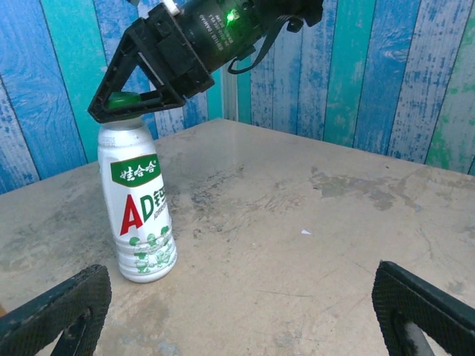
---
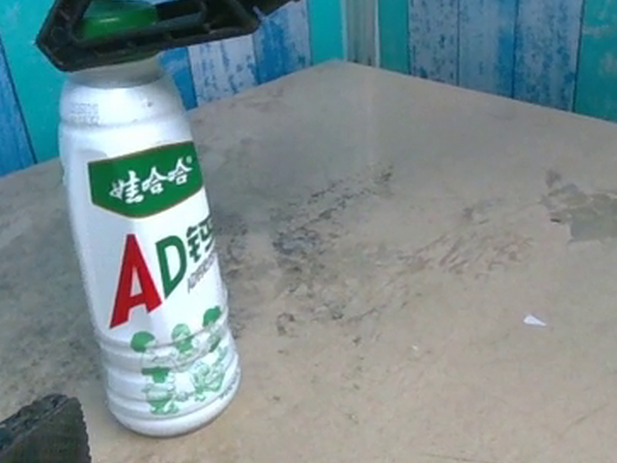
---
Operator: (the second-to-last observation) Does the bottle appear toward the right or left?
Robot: left
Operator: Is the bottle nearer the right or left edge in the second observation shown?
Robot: left
